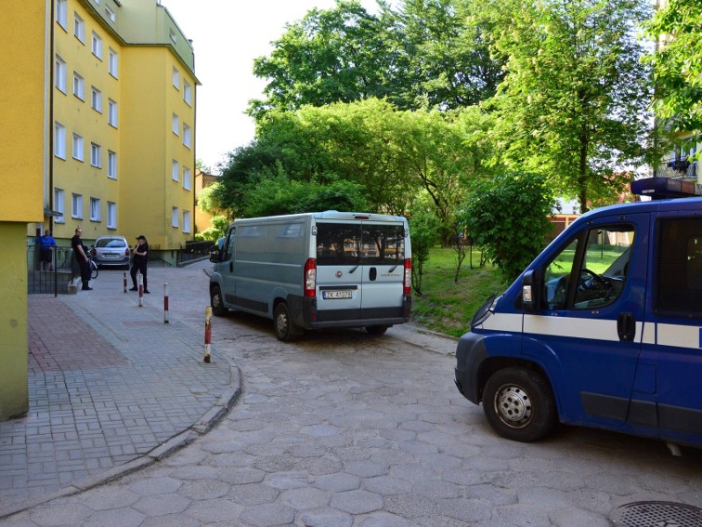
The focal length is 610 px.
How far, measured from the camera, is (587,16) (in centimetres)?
1396

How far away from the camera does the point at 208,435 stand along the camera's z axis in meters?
5.79

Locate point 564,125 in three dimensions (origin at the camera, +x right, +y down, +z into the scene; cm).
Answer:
(457, -297, 1321)

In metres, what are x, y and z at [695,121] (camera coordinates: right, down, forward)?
(5.47, -2.26, 9.82)

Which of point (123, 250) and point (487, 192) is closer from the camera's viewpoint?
point (487, 192)

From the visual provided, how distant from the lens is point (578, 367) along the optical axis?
202 inches

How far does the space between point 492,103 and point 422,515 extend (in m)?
12.9

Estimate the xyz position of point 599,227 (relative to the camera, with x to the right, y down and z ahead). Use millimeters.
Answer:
(2104, -307, 5223)

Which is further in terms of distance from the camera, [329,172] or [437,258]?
[329,172]

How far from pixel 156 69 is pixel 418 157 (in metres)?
17.5

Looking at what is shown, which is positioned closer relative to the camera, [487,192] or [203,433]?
[203,433]

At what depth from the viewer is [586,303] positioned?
17.0ft

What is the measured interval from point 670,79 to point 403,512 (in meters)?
8.85

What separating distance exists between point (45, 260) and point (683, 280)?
19.4 meters

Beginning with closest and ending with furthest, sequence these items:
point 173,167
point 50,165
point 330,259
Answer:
point 330,259 < point 50,165 < point 173,167

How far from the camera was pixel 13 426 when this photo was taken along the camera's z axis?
5.69m

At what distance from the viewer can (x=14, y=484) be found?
4.45m

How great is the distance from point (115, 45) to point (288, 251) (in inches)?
1141

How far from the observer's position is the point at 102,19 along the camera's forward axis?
102ft

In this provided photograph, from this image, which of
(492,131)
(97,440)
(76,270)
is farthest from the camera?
(76,270)

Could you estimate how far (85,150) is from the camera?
30241 mm

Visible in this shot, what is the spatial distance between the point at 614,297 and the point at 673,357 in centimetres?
64

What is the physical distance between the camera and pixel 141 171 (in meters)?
34.9
